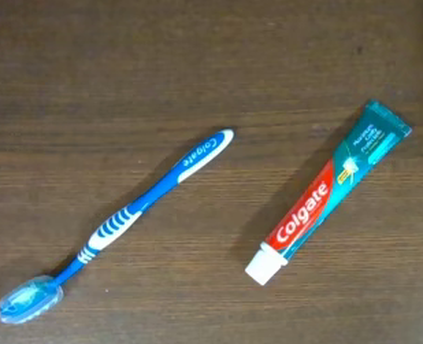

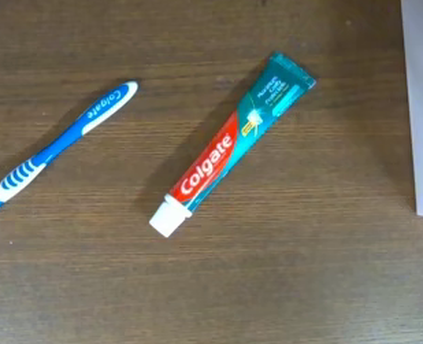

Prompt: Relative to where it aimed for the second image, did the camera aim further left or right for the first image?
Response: left

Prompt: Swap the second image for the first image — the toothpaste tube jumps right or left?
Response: right

